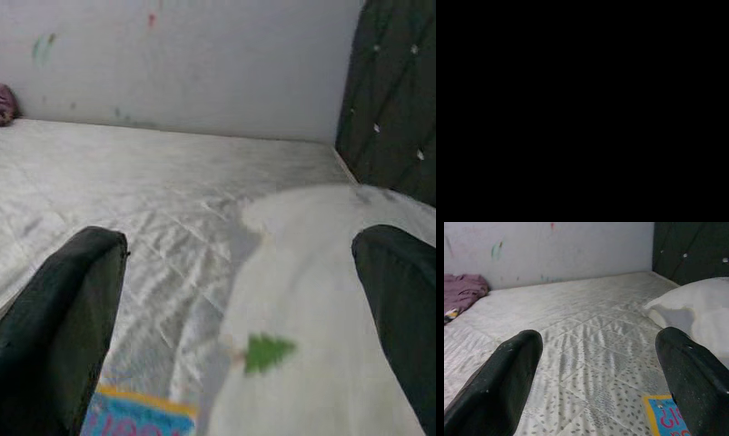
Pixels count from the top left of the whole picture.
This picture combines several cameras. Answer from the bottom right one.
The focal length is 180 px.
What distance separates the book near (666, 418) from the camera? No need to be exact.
approximately 35 cm
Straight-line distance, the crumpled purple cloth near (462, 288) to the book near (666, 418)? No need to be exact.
approximately 138 cm
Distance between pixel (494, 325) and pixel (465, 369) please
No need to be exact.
approximately 30 cm
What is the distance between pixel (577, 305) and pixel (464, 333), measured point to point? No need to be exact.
approximately 52 cm
